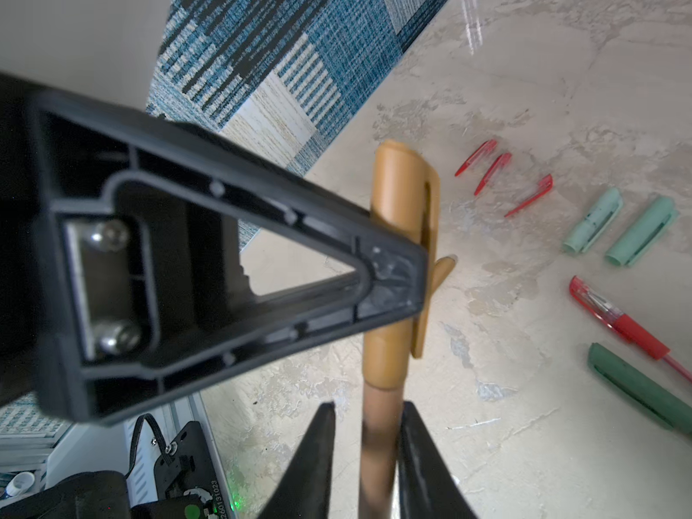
In the left-right direction, how far is the barrel located at [379, 431] from the fingers?
Right by 0.5 centimeters.
What's the depth to the barrel located at [379, 431]?
8.7 centimeters.
